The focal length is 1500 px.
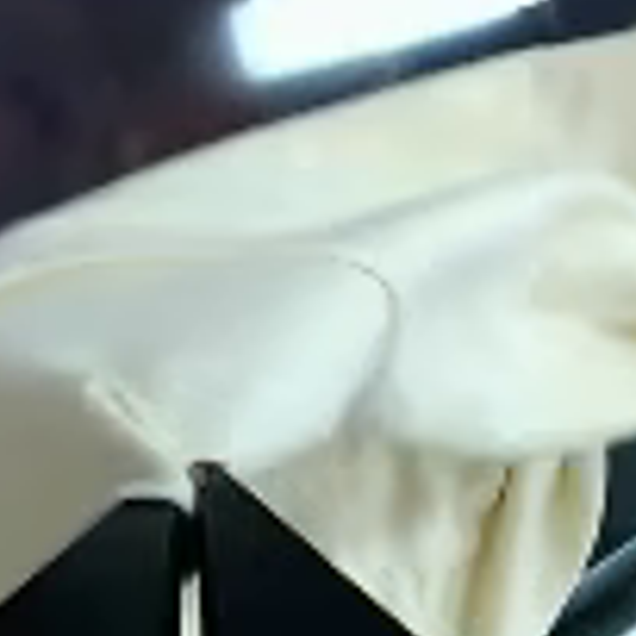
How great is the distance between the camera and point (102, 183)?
498 mm

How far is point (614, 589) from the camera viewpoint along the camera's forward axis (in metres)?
0.670

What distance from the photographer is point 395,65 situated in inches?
24.14

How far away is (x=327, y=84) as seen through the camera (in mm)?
583

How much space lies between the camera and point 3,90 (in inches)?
18.66

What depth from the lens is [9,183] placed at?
0.471 metres

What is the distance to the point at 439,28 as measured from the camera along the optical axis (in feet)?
2.086
